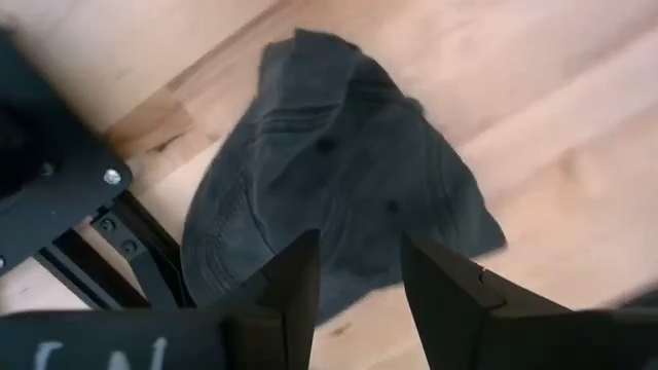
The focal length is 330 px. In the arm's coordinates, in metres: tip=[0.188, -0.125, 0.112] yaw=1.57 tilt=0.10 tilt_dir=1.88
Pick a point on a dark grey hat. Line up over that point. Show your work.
Dark grey hat: pixel (334, 162)
Spot straight below the gripper: (334, 170)
Gap right in the picture ≈ 0.000 m
Gap up in the picture ≈ 0.004 m
Picture right, in the arm's axes = (cos(yaw), sin(yaw)) = (cos(1.57), sin(1.57)) = (0.001, 1.000)
Picture up, in the arm's axes = (-sin(yaw), cos(yaw)) = (-1.000, 0.001)
Move = gap right · picture right + gap up · picture up = 0.000 · (0.001, 1.000) + 0.004 · (-1.000, 0.001) = (-0.004, 0.000) m
Goal = tip + move = (0.188, -0.125) + (-0.004, 0.000) = (0.184, -0.125) m
Length of the move = √((-0.004)² + 0.000²) = 0.004 m
Lined up before moving (within 0.02 m)? 0.004 < 0.02, so yes
